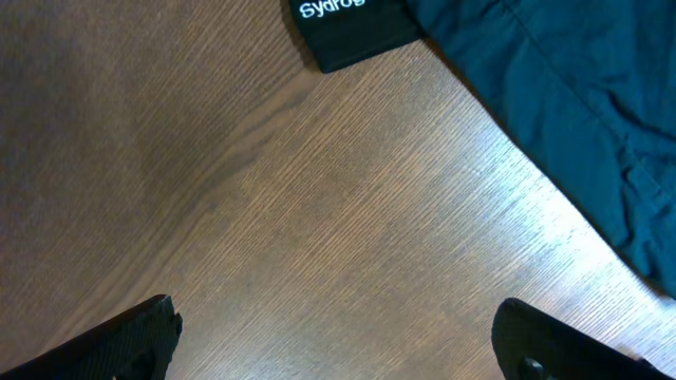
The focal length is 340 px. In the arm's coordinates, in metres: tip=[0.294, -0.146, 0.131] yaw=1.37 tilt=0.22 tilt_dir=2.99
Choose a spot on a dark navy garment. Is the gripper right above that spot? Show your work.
Dark navy garment: at (564, 61)
Where the gripper would land: (338, 196)
Error right in the image ≈ 0.141 m
Error up in the image ≈ 0.089 m
Image right, in the arm's axes = (cos(yaw), sin(yaw)) = (cos(1.37), sin(1.37)) = (0.199, 0.980)
Image up, in the arm's axes = (-sin(yaw), cos(yaw)) = (-0.980, 0.199)
Move = error right × image right + error up × image up = 0.141 × (0.199, 0.980) + 0.089 × (-0.980, 0.199) = (-0.059, 0.156) m
Target = tip + move = (0.294, -0.146) + (-0.059, 0.156) = (0.235, 0.010) m
Length of the move = √((-0.059)² + 0.156²) = 0.167 m
Lined up (within 0.02 m)? 0.167 ≥ 0.02, so no
